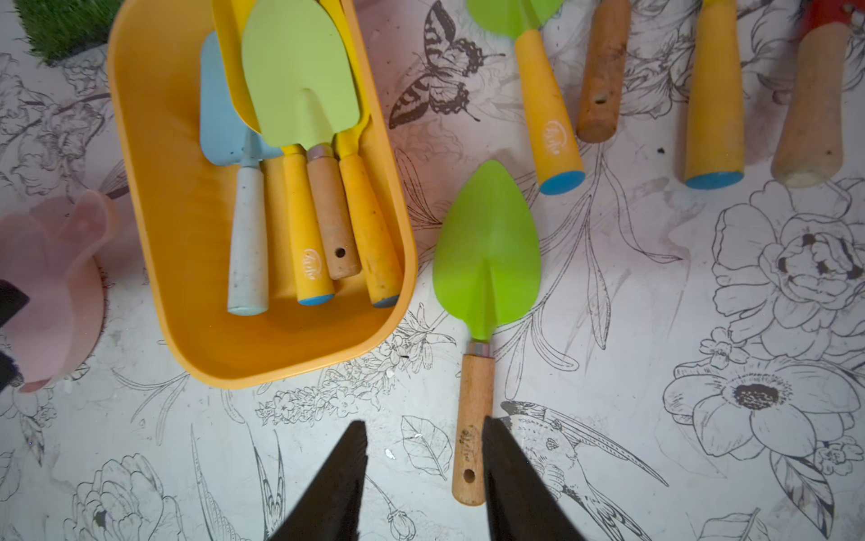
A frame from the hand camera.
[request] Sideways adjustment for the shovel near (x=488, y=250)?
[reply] 4.2 centimeters right
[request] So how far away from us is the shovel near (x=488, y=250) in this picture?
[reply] approximately 21.0 centimeters
